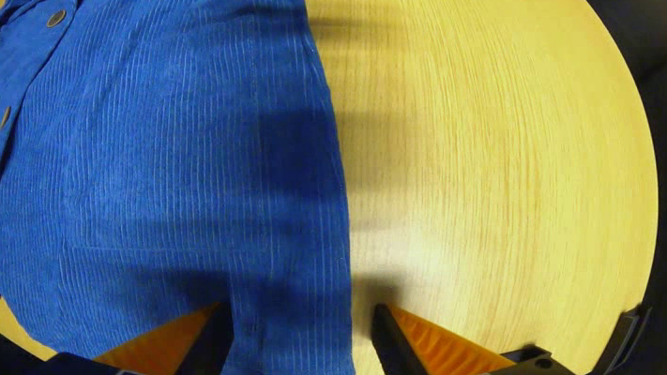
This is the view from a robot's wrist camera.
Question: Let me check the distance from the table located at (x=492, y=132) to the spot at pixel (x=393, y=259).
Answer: Roughly 103 mm.

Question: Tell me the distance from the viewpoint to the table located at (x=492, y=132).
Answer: Around 161 mm.

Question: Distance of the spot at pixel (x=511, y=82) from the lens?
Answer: The depth is 168 mm.

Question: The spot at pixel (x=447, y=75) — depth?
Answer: Maybe 164 mm.

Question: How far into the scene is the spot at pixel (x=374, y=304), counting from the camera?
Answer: The depth is 143 mm.

